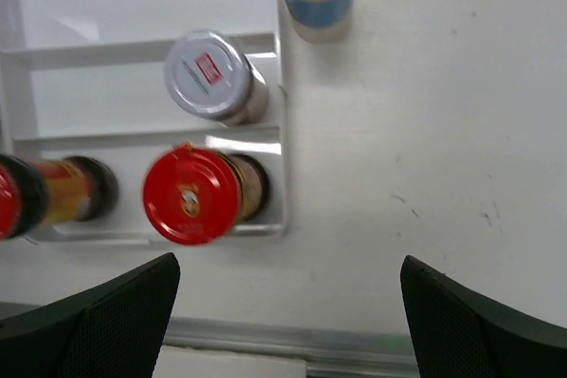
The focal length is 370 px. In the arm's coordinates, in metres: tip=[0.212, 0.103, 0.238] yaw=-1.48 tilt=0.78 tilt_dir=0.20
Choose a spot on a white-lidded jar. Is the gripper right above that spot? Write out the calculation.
White-lidded jar: pixel (212, 80)
Where the gripper would land: (323, 212)
Gap right in the picture ≈ -0.076 m
Gap up in the picture ≈ 0.103 m
Picture right, in the arm's axes = (cos(yaw), sin(yaw)) = (cos(-1.48), sin(-1.48)) = (0.091, -0.996)
Picture up, in the arm's axes = (-sin(yaw), cos(yaw)) = (0.996, 0.091)
Move = gap right * picture right + gap up * picture up = -0.076 * (0.091, -0.996) + 0.103 * (0.996, 0.091) = (0.096, 0.085) m
Target = tip + move = (0.212, 0.103) + (0.096, 0.085) = (0.308, 0.188) m
Distance to move = sqrt(0.096^2 + 0.085^2) = 0.128 m
Lined up (within 0.02 m)? 0.128 >= 0.02, so no
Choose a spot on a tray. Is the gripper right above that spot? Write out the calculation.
Tray: pixel (82, 89)
Where the gripper would land: (323, 212)
Gap right in the picture ≈ -0.247 m
Gap up in the picture ≈ 0.122 m
Picture right, in the arm's axes = (cos(yaw), sin(yaw)) = (cos(-1.48), sin(-1.48)) = (0.091, -0.996)
Picture up, in the arm's axes = (-sin(yaw), cos(yaw)) = (0.996, 0.091)
Move = gap right * picture right + gap up * picture up = -0.247 * (0.091, -0.996) + 0.122 * (0.996, 0.091) = (0.099, 0.257) m
Target = tip + move = (0.212, 0.103) + (0.099, 0.257) = (0.311, 0.360) m
Distance to move = sqrt(0.099^2 + 0.257^2) = 0.275 m
Lined up (within 0.02 m)? 0.275 >= 0.02, so no
